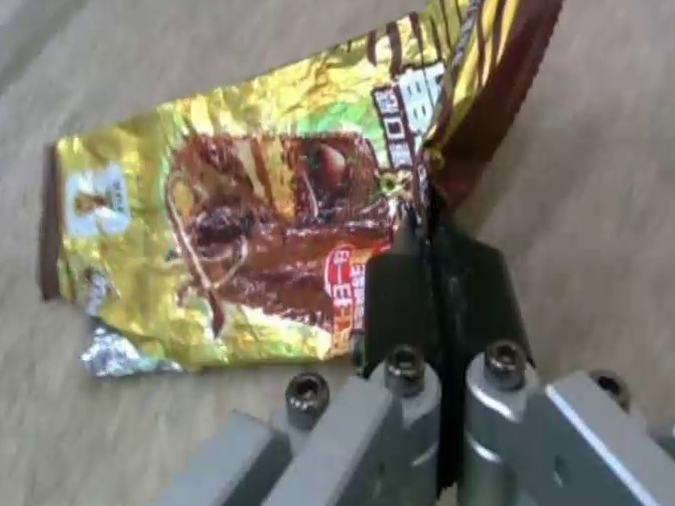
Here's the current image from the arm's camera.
Q: What's the straight distance from the shiny gold-and-brown printed foil wrapper seen at x=279, y=191 over to the spot at pixel x=0, y=445? Use a full sentence.
A: Measured in 3D, the distance from the shiny gold-and-brown printed foil wrapper seen at x=279, y=191 to the spot at pixel x=0, y=445 is 13.4cm.
Q: What's the z-distance of the shiny gold-and-brown printed foil wrapper seen at x=279, y=191 from the camera? Use a full sentence.
A: The estimated depth of the shiny gold-and-brown printed foil wrapper seen at x=279, y=191 from the camera is 16.8cm.
Q: Give the depth of the spot at pixel x=68, y=229 relative to the camera. Use a full sentence.
A: The image puts the spot at pixel x=68, y=229 at a depth of 21.0cm.
Q: If I'm looking through this camera, how far away is the spot at pixel x=248, y=141? Use a full sentence.
A: The range from the camera to the spot at pixel x=248, y=141 is 17.1cm.
Q: Where along the depth axis is the spot at pixel x=180, y=403, counting from the camera? Use a full sentence.
A: The z-distance from the camera to the spot at pixel x=180, y=403 is 16.6cm.
Q: Out of the spot at pixel x=307, y=333 and the spot at pixel x=0, y=445, which one is the farther away? Use a full sentence.
A: Depth comparison of the spot at pixel x=307, y=333 and the spot at pixel x=0, y=445: the farther is the spot at pixel x=0, y=445.
Q: If I'm looking through this camera, how far away is the spot at pixel x=515, y=233? Use a full sentence.
A: The spot at pixel x=515, y=233 appears at a camera distance of 13.5cm.
